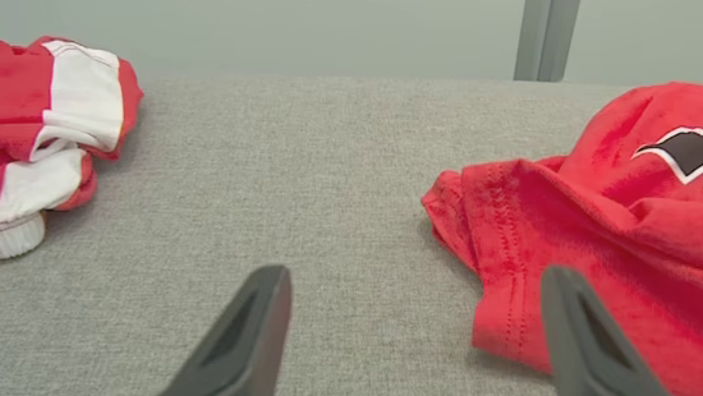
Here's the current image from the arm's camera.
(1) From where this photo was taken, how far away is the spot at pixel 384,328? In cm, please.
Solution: ~24.4 cm
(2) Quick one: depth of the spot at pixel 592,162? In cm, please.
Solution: ~28.9 cm
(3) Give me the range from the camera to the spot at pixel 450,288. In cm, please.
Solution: ~26.2 cm
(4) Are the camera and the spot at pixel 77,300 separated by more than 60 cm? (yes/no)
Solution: No
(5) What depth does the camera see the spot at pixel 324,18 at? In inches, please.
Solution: ~30.6 in
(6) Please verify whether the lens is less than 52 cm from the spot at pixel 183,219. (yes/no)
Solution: Yes
